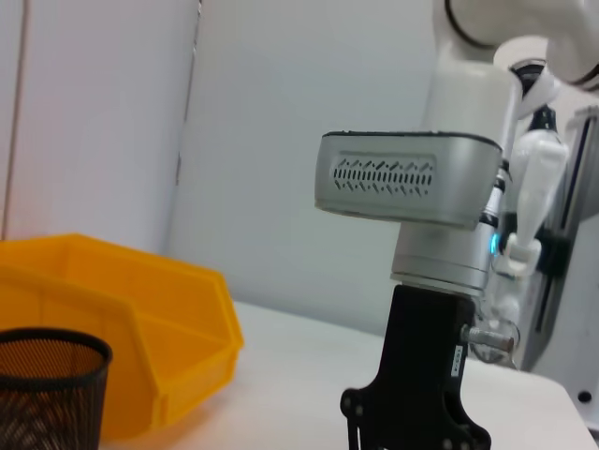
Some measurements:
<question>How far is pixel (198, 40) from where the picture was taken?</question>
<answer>0.886 m</answer>
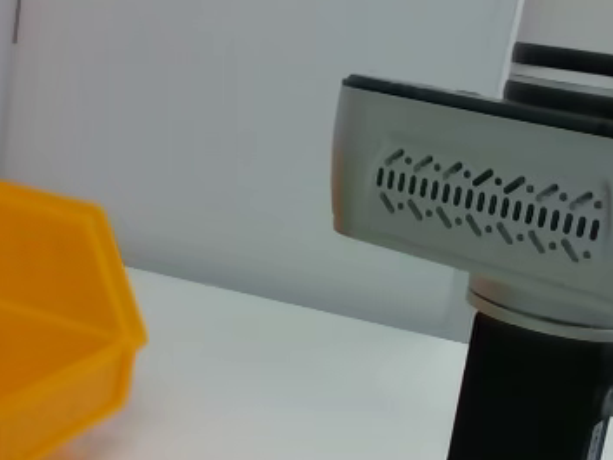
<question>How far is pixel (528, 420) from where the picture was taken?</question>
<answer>0.298 m</answer>
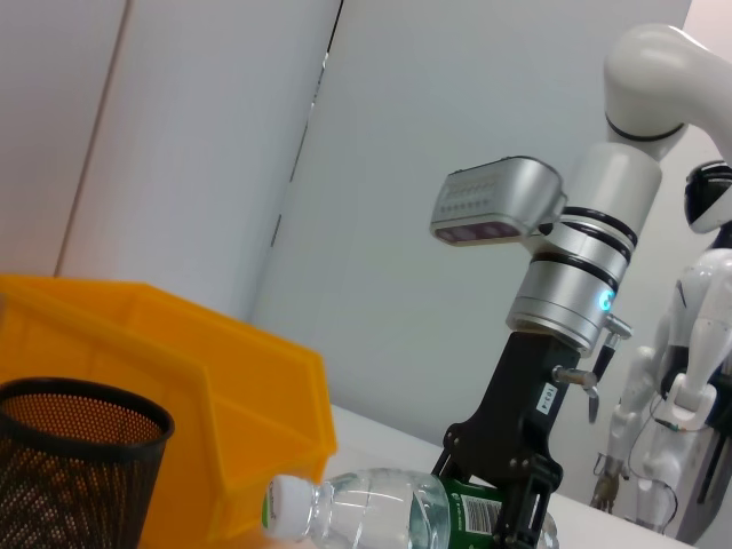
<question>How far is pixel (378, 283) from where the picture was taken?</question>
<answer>0.875 m</answer>
